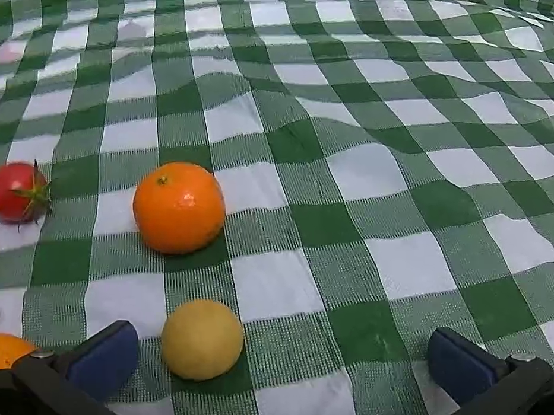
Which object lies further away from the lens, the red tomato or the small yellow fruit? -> Between the red tomato and the small yellow fruit, the one lying at greater depth is the red tomato.
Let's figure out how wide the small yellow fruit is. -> A grasp on the small yellow fruit requires a jaw opening of about 0.027 m.
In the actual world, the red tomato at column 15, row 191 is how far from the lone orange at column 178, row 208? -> The distance separating the red tomato and the lone orange is roughly 0.088 m.
